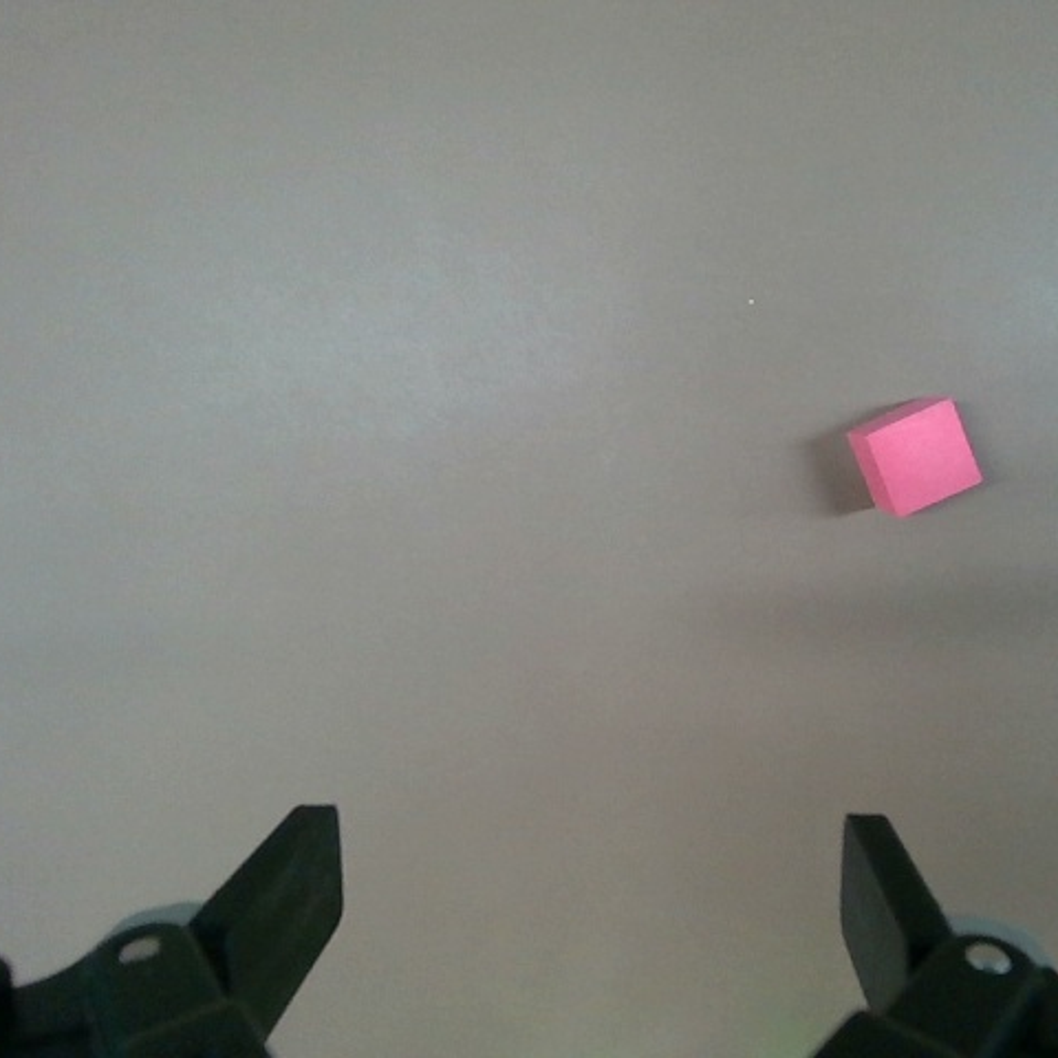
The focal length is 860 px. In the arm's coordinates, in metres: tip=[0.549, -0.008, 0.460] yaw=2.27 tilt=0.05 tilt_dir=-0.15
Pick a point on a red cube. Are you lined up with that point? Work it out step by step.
Red cube: pixel (913, 459)
Where the gripper would land: (656, 546)
Error right in the picture ≈ 0.169 m
Error up in the picture ≈ 0.061 m
Picture right, in the arm's axes = (cos(yaw), sin(yaw)) = (cos(2.27), sin(2.27)) = (-0.644, 0.765)
Picture up, in the arm's axes = (-sin(yaw), cos(yaw)) = (-0.765, -0.644)
Move = error right · picture right + error up · picture up = 0.169 · (-0.644, 0.765) + 0.061 · (-0.765, -0.644) = (-0.156, 0.090) m
Goal = tip + move = (0.549, -0.008) + (-0.156, 0.090) = (0.393, 0.082) m
Length of the move = √((-0.156)² + 0.090²) = 0.180 m
Lined up (within 0.02 m)? 0.180 ≥ 0.02, so no
